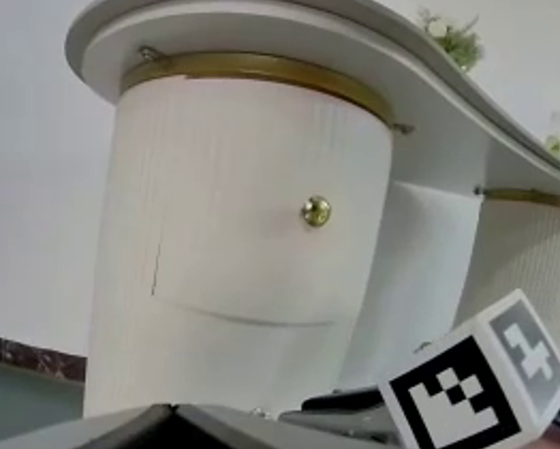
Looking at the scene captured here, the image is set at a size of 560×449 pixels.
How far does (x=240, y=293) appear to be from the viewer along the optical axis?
0.975ft

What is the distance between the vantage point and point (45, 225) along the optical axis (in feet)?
2.23

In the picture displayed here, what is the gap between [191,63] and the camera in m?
0.29

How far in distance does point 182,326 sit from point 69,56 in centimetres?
35.1

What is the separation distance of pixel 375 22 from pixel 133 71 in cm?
25.1

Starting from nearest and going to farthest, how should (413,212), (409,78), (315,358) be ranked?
1. (409,78)
2. (315,358)
3. (413,212)

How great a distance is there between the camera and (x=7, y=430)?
450mm

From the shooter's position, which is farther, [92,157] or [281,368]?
[92,157]

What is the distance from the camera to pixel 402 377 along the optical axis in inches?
6.73

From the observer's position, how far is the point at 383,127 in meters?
0.36

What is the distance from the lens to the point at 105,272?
12.85 inches

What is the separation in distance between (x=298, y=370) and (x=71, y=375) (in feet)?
2.50

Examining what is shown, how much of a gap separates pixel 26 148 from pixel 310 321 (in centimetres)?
80.8

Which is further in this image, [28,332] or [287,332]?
[28,332]

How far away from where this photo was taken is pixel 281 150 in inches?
11.65

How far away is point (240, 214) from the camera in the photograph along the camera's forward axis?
293 millimetres

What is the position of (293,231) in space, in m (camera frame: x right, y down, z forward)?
(0.013, 0.007, 0.305)

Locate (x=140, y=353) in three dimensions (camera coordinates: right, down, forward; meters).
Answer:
(-0.143, 0.139, 0.302)

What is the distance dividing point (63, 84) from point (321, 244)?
0.78 metres

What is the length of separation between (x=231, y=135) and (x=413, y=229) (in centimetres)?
83.3

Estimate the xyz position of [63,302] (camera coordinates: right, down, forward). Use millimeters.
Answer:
(-564, 207, 703)

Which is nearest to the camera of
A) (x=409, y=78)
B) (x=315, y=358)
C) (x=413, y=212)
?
(x=409, y=78)

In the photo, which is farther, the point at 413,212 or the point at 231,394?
the point at 413,212
